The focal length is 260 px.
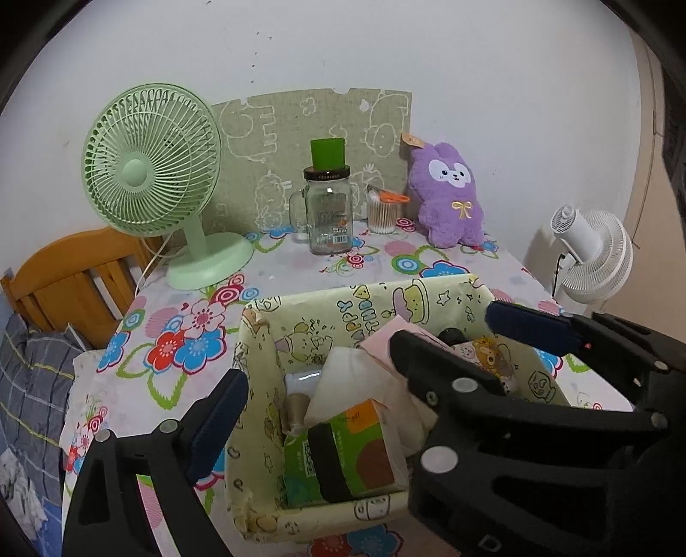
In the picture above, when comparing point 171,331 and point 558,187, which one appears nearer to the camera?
point 171,331

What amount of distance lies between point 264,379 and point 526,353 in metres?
0.188

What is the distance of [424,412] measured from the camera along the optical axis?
14.8 centimetres

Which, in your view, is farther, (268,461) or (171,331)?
(171,331)

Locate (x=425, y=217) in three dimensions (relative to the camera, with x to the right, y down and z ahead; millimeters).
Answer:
(146, -150, 452)

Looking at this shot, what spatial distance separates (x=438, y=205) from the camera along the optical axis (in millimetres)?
428

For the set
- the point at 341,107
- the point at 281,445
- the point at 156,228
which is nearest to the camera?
the point at 281,445

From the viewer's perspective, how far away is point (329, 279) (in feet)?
1.268

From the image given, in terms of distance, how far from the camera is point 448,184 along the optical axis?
41.9 centimetres

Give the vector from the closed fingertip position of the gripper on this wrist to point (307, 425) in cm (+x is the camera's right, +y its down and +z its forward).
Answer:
(-2.7, 5.6, 4.3)

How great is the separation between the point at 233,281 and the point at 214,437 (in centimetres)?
35.2

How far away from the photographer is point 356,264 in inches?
16.29

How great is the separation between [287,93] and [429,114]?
0.285 meters

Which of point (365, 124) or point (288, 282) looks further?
point (365, 124)

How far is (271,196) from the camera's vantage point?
1.628 ft

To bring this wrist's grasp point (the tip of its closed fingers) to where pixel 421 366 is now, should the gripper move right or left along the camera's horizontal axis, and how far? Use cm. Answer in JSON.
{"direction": "right", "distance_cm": 2.6}

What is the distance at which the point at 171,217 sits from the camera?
285 mm

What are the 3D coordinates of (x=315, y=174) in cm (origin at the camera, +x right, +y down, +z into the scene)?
(-4.3, -18.4, 35.3)

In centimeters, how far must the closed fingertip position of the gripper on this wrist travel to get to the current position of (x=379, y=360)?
3.5

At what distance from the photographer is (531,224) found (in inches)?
24.52

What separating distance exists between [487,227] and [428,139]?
0.295 meters

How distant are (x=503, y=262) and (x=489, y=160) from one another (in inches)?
11.06

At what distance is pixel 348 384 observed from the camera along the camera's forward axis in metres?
0.180

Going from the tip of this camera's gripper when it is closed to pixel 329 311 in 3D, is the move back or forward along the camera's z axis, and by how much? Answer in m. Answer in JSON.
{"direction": "forward", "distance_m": 0.072}

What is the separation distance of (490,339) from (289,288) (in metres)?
0.274

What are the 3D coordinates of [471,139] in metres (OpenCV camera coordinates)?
(0.282, -0.361, 0.462)

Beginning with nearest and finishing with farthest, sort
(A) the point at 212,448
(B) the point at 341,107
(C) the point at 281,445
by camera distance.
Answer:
(A) the point at 212,448 → (C) the point at 281,445 → (B) the point at 341,107
